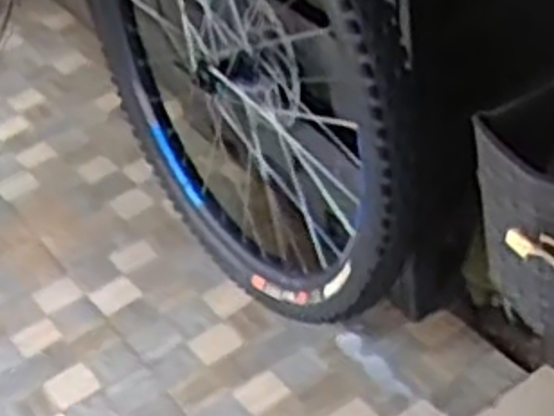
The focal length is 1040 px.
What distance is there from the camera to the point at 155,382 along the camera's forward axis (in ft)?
4.972

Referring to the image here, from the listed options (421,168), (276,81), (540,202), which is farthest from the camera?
(276,81)

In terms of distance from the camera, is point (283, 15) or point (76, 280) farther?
point (76, 280)

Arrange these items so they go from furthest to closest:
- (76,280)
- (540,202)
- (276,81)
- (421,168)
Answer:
1. (76,280)
2. (276,81)
3. (421,168)
4. (540,202)

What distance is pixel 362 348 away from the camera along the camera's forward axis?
4.912 ft

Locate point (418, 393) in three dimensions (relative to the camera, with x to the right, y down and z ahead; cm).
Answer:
(19.5, 25.5, 141.5)

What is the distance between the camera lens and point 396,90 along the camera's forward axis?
1134 millimetres

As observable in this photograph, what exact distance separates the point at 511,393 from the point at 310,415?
0.909 ft

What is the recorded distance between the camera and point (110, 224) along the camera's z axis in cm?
180.2

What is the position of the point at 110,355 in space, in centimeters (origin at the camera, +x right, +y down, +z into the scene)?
(-24.8, 22.1, 156.6)

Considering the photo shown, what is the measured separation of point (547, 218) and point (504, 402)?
60.7 centimetres

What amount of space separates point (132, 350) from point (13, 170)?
58.9cm

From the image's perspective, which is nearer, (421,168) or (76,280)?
(421,168)

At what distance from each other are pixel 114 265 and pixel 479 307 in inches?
23.80

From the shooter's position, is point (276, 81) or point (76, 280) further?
point (76, 280)

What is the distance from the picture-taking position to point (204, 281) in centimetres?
163.3

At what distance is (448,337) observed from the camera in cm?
146.1

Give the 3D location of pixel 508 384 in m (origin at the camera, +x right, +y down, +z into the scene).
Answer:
(0.316, 0.241, 1.397)

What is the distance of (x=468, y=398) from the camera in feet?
4.564

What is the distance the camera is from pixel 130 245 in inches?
68.58

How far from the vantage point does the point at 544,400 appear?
134.2 centimetres

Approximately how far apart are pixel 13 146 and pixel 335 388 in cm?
93.0

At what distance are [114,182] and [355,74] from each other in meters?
0.847
